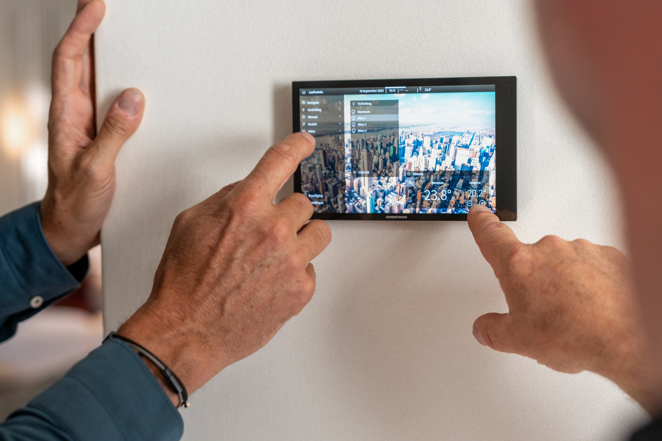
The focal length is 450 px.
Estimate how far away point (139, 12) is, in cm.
41.3
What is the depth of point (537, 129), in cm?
38.6
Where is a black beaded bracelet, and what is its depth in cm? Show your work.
Location: (161, 367)
Opposite edges: (113, 330), (190, 403)
Span in the image = √((190 - 113)² + (403 - 330)²) = 106 px
Real span ≈ 6.8 cm
Distance = focal length · real span / span in the image = 450 · 6.8 / 106 = 28.9 cm
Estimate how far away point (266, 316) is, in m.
0.31
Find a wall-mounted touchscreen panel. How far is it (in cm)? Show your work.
Location: (408, 148)
Opposite edges: (295, 128), (515, 148)
Span in the image = √((515 - 295)² + (148 - 128)²) = 221 px
Real span ≈ 19.0 cm
Distance = focal length · real span / span in the image = 450 · 19.0 / 221 = 38.7 cm
